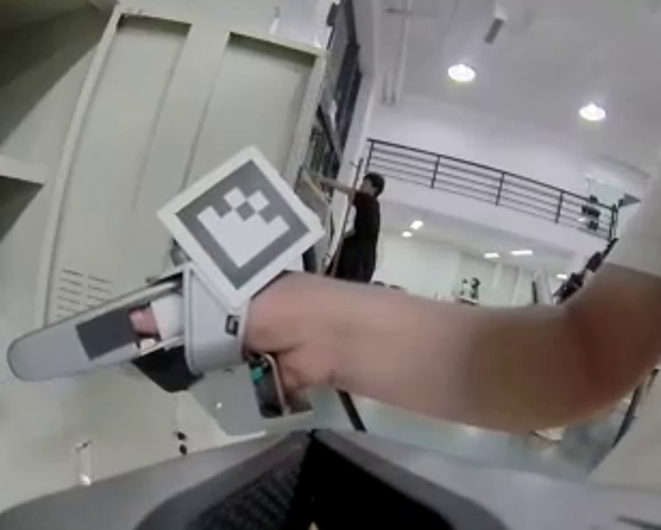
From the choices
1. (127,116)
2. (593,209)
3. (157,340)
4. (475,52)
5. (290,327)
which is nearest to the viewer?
(157,340)

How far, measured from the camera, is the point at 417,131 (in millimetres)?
6126

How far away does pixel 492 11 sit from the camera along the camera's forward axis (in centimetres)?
363.4

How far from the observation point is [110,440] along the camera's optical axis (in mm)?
437

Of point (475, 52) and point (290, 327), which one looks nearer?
point (290, 327)

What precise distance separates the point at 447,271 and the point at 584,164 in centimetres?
378.1

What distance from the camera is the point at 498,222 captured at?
6.021 metres

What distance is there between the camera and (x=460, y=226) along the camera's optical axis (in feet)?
20.155

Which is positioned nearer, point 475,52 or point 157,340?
point 157,340

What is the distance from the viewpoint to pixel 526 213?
5927 mm

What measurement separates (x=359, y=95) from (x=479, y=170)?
8.947ft

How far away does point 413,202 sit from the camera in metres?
6.224

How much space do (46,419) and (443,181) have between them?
21.954ft

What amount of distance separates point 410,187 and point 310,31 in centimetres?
563.6

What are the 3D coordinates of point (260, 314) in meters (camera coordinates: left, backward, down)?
(0.037, -0.167, 0.026)

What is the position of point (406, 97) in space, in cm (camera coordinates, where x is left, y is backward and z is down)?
(-156.8, -613.6, -336.2)

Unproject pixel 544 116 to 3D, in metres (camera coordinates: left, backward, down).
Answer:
(-4.061, -5.374, -2.798)

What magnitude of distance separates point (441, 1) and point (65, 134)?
529.1cm

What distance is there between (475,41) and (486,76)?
2.741ft

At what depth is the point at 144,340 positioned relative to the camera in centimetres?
15.2

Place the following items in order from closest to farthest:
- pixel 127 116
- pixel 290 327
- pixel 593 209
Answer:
1. pixel 290 327
2. pixel 127 116
3. pixel 593 209

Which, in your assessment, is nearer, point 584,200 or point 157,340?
point 157,340

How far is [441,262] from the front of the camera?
608.8 cm
